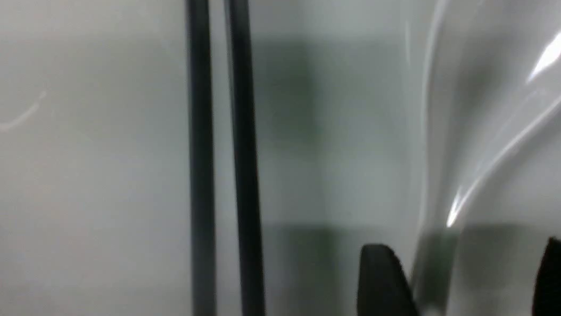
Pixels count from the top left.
range to the spoon seen at (472, 142) = 123 mm.
the spot at pixel (15, 54) depth estimate = 126 mm.
sensor-to-spot at pixel (162, 148) distance = 131 mm.
the chopsticks seen at (202, 168) camera range = 132 mm.
distance camera to the spot at pixel (429, 223) = 132 mm.
the spot at pixel (109, 16) distance from lens = 120 mm.
